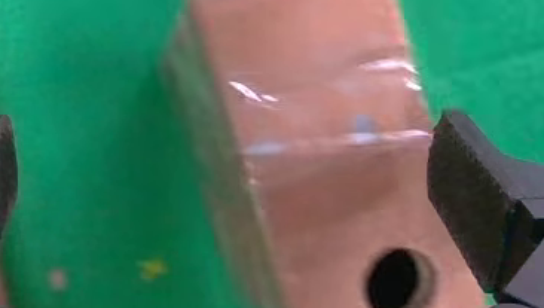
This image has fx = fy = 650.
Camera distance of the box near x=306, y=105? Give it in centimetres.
15.2 centimetres
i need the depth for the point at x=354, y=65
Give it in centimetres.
15.3 centimetres
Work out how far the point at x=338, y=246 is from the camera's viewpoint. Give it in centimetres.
15.6 centimetres
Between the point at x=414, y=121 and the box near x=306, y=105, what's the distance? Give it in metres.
0.026 metres
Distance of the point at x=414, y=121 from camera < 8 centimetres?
No
